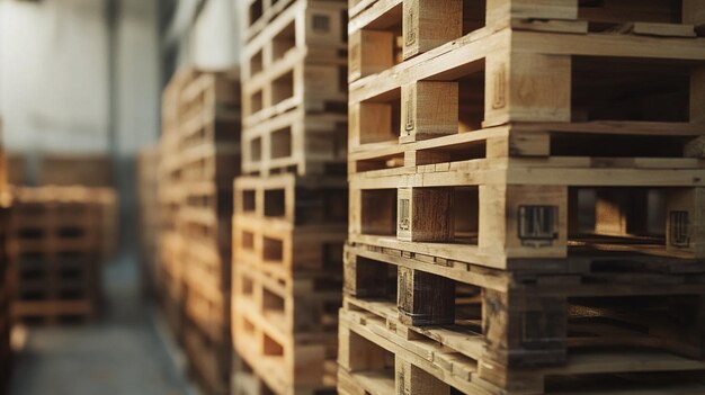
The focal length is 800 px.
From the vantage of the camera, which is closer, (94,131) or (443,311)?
(443,311)

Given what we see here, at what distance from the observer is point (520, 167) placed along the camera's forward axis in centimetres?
218

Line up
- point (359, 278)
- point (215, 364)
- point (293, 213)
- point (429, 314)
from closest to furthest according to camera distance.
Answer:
1. point (429, 314)
2. point (359, 278)
3. point (293, 213)
4. point (215, 364)

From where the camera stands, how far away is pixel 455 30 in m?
2.71

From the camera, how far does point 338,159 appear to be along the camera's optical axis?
4.18 meters

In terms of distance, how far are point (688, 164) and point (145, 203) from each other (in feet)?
39.3

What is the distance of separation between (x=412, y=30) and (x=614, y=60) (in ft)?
2.31

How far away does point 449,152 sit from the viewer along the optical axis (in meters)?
2.77

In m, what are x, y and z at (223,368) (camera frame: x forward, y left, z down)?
(6.11, 0.99, 1.31)

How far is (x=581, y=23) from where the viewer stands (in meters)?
2.23

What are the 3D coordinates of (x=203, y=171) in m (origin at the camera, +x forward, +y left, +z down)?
(6.93, 1.29, -0.22)

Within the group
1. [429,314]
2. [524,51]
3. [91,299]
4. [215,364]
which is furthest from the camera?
[91,299]

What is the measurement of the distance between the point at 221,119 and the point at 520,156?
4389 mm

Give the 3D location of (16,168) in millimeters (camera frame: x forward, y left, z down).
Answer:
(16406, 6904, -601)

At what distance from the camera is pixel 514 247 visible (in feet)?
7.12

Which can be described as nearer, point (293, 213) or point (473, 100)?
point (473, 100)

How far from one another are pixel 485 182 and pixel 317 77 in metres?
2.02

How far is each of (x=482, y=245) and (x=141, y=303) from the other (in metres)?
11.1

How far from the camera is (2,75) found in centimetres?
1745

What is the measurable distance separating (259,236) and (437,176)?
2328 mm

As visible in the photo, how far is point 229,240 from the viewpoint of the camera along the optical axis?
6.28 metres

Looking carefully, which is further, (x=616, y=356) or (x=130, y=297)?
(x=130, y=297)

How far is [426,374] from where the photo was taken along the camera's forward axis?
2709 millimetres
